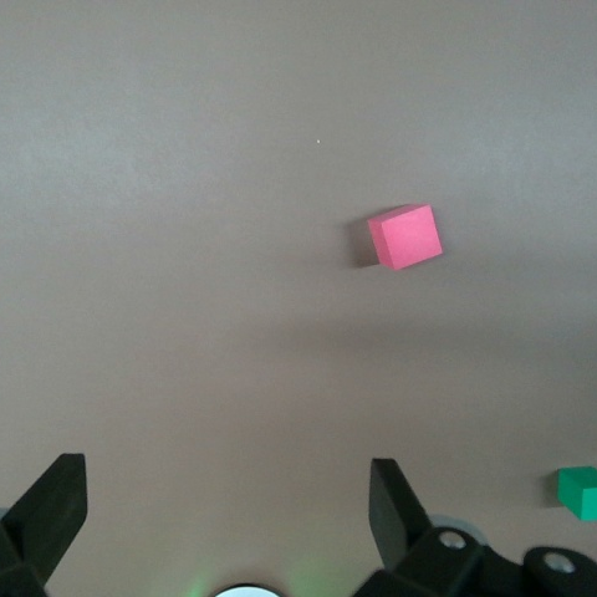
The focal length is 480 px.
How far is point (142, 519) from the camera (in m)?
0.688
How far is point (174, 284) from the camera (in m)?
0.617
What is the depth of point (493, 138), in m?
0.591
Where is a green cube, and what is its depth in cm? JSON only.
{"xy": [591, 496], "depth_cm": 64.4}
